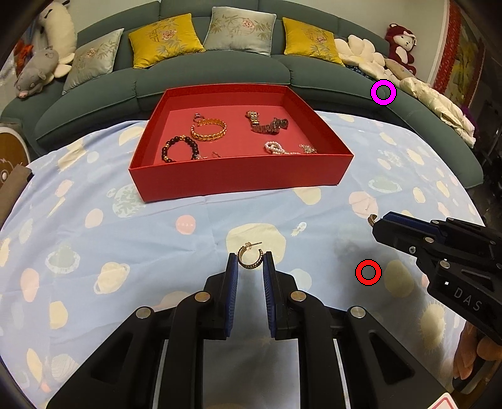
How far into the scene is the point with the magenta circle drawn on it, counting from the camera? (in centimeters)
approximately 84.6 centimeters
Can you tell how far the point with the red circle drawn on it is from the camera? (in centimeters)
approximately 16.2 centimeters
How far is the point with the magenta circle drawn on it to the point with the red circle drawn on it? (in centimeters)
approximately 128.0 centimeters
